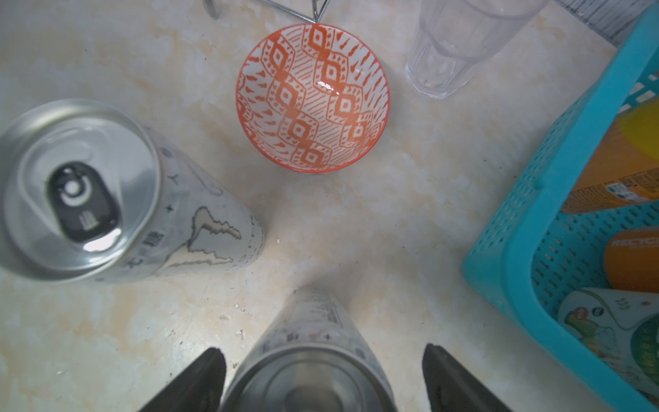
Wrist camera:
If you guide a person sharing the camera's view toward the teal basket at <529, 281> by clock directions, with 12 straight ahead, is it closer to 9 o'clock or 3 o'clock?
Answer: 3 o'clock
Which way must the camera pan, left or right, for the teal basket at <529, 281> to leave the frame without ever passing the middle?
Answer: left
